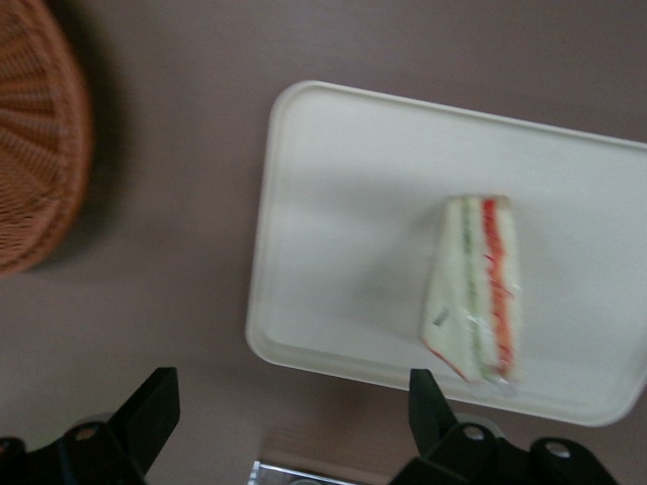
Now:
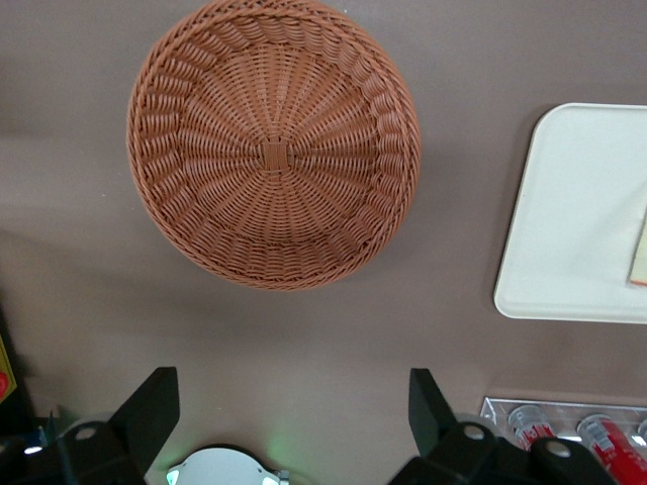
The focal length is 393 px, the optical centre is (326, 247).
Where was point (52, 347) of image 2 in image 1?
out of view
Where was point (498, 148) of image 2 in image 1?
[237, 131]
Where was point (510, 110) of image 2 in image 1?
[245, 82]
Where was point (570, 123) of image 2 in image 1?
[325, 110]
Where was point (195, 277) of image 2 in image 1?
out of view
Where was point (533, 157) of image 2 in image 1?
[279, 150]
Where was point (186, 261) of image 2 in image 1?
out of view
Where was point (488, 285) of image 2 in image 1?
[245, 316]
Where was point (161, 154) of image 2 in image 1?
out of view
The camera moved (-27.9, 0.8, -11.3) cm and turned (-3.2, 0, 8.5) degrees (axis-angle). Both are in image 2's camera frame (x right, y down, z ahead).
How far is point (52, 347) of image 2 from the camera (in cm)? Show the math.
Match in image 1: out of view, so can't triangulate
Estimated depth ≈ 56.4 cm
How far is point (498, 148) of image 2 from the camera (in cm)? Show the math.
Match in image 1: (237, 131)
Lens distortion: small
Corrected for the turn = (237, 131) rotated by (3.2, 0, -8.5) degrees = (217, 122)
Parallax in x = 217 − 498 = -281 px
Pixels from centre = 217 − 326 = -109 px
Depth = (focal length × move right − pixels from centre × move ahead) / parallax = (393 × (-27.9) − (-109) × (-11.3)) / (-281) = (-10964.7 − 1231.7) / (-281) = -12196.4 / (-281) = 43.4 cm
